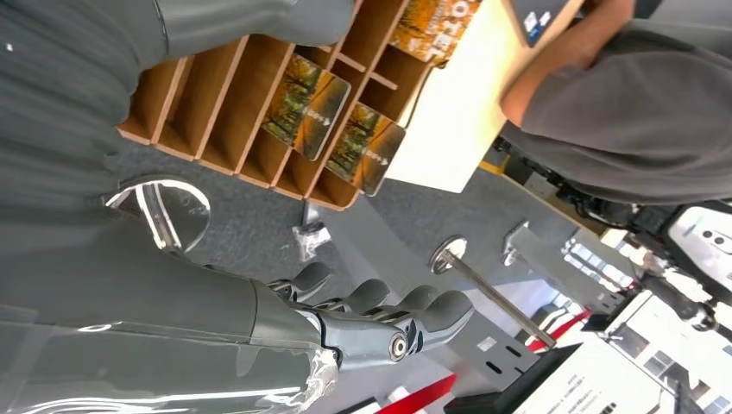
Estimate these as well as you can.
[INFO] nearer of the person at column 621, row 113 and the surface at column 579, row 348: person at column 621, row 113
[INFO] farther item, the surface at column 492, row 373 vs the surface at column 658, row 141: surface at column 492, row 373
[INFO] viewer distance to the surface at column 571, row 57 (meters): 0.587
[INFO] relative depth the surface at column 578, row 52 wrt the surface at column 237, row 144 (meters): 0.341
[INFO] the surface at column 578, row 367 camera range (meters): 1.136
